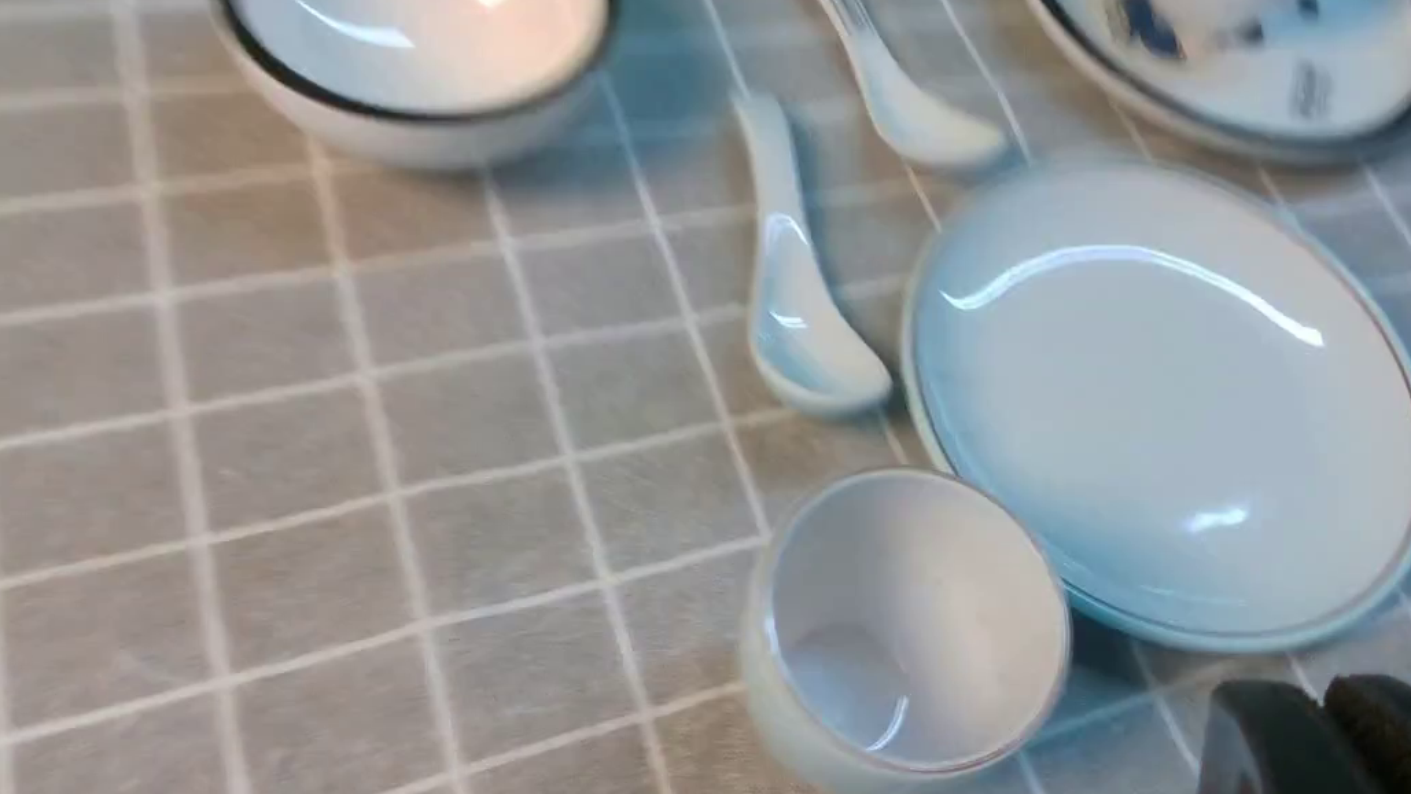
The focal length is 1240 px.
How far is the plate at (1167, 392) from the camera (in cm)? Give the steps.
Actual size ≈ 18.1 cm
Edges: (972, 199), (1378, 605)
Size in the image = sqrt((1378 - 972)^2 + (605 - 199)^2) = 574 px
Depth = focal length * actual size / size in the image = 1240 * 18.1 / 574 = 39.1 cm
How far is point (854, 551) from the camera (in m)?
0.311
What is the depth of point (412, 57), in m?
0.391
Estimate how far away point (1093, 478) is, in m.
0.388
